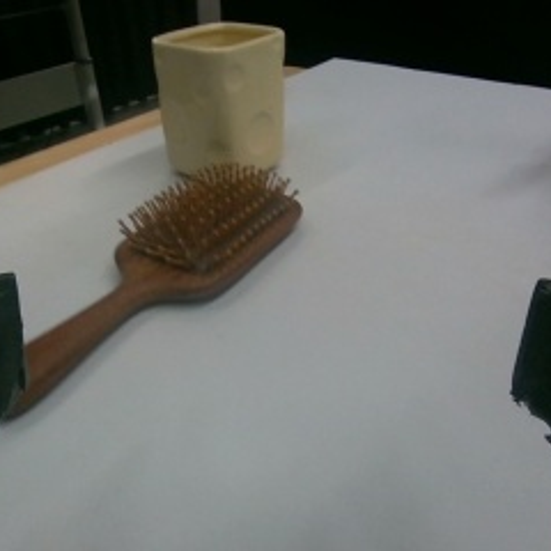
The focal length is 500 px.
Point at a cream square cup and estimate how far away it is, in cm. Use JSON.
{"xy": [216, 58], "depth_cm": 34.6}
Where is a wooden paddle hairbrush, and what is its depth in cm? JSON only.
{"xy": [203, 230], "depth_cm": 30.5}
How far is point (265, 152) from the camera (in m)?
0.414
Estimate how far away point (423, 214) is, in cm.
36.2
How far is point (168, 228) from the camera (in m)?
0.307
